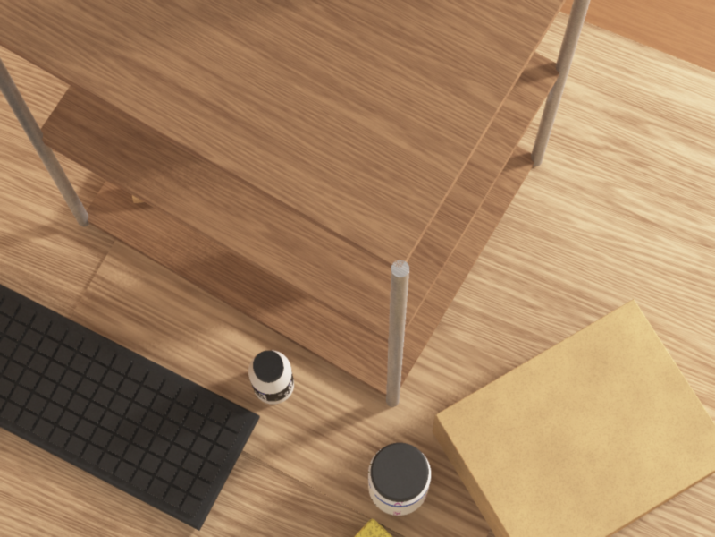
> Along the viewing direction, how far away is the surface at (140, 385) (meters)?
1.72
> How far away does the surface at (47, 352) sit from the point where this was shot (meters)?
1.73
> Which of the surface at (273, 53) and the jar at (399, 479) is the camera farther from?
jar at (399, 479)
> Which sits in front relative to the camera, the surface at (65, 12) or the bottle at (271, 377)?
surface at (65, 12)
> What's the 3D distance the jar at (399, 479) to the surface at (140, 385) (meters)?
0.30
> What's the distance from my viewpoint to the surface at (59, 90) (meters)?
1.82
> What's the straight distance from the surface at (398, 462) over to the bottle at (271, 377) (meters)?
0.15
